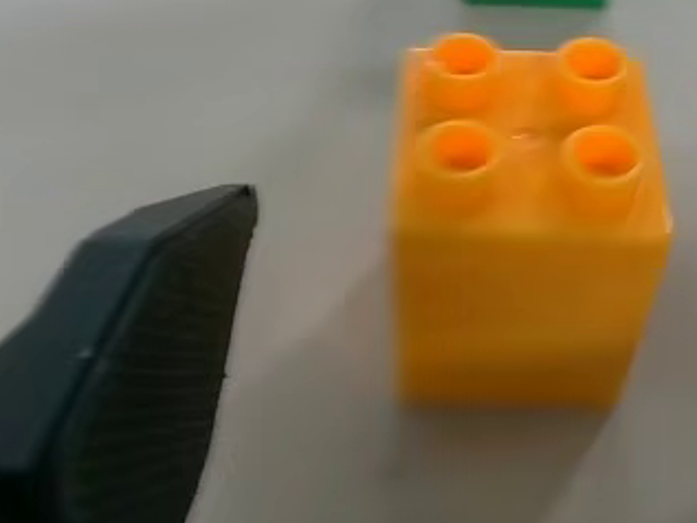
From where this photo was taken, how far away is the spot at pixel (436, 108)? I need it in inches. 4.1 in
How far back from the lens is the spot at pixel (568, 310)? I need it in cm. 10.0 cm
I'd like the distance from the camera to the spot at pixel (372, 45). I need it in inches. 6.7 in
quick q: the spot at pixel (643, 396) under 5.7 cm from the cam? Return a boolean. false
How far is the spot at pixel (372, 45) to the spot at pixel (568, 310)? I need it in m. 0.089 m
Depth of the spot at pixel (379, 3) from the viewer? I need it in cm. 17.9 cm
